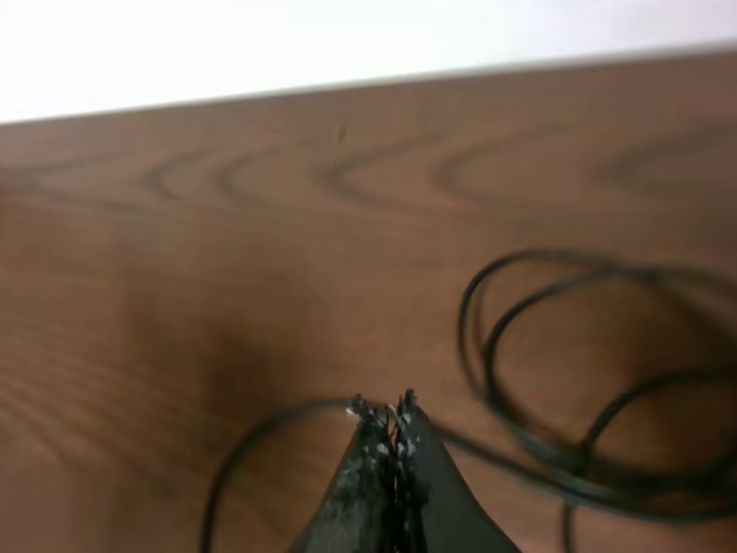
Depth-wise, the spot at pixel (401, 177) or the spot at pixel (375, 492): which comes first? spot at pixel (375, 492)
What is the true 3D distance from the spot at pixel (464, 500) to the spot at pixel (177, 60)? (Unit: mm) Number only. 507
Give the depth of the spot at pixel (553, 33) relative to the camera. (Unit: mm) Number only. 346
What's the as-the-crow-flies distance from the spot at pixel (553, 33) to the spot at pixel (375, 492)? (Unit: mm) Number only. 368
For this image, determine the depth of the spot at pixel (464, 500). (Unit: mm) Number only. 62
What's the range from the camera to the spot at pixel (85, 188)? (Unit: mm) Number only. 510
